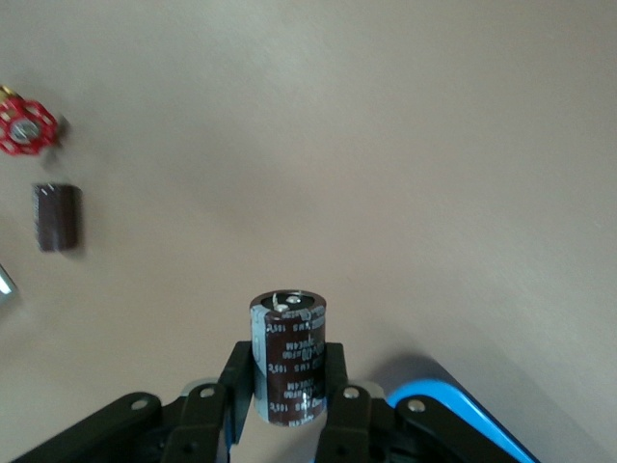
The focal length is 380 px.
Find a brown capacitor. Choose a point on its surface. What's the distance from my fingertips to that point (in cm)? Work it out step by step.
Where the fingertips would meet: pixel (288, 376), depth ≈ 16.4 cm
Brown capacitor: pixel (287, 356), depth ≈ 14.2 cm
Forward = object depth - fingertip depth = 14.2 - 16.4 = -2.2 cm
Right of the fingertips ≈ 0.1 cm
Down from the fingertips ≈ -1.6 cm
Straight-line distance = √(forward² + right² + down²) = √((-2.2)² + 0.1² + (-1.6)²) = 2.7 cm
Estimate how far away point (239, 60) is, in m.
0.31
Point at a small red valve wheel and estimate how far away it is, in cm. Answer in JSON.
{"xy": [28, 131], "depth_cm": 31.6}
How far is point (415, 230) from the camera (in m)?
0.31
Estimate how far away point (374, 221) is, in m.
0.31
